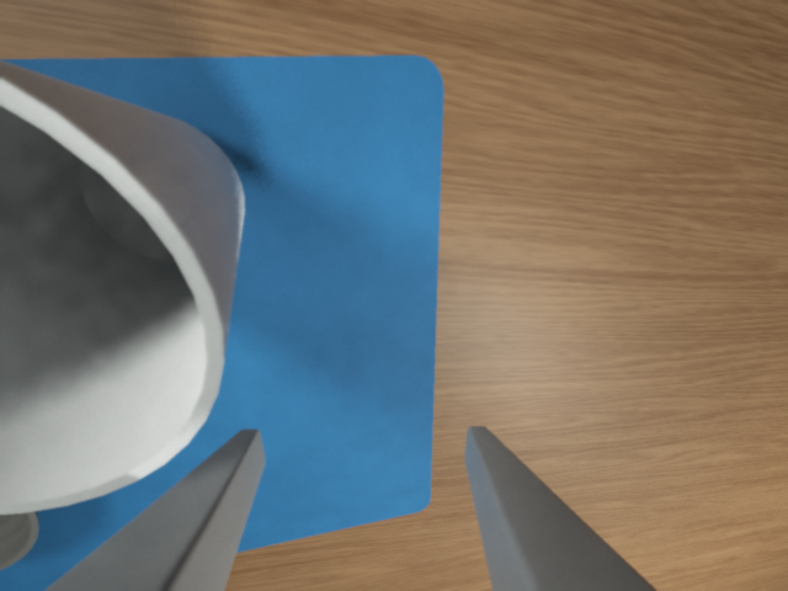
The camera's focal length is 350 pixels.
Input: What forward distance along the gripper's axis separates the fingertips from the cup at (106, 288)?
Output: Roughly 35mm.
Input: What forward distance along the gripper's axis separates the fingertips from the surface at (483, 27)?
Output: Roughly 87mm.
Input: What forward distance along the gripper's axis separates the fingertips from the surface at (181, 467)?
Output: Roughly 70mm.
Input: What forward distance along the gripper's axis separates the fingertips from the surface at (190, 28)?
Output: Roughly 67mm.
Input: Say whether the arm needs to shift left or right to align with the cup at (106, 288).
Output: Left.
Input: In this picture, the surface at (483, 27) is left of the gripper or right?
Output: right
